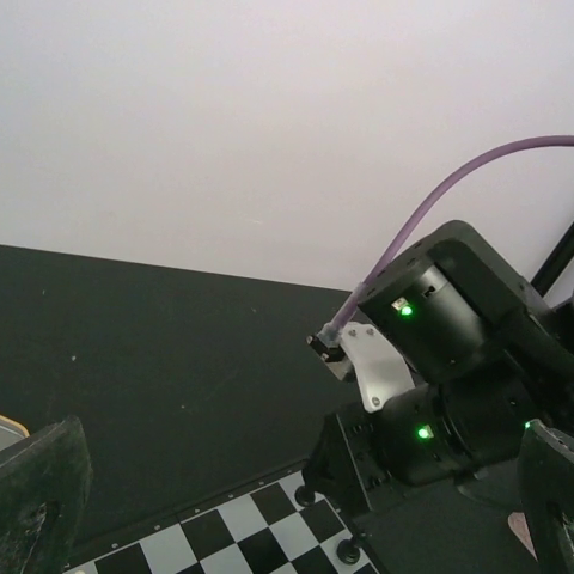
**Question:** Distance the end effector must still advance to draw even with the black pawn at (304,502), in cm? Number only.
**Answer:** 21.4

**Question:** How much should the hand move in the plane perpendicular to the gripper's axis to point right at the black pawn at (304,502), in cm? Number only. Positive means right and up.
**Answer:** -0.1, -26.9

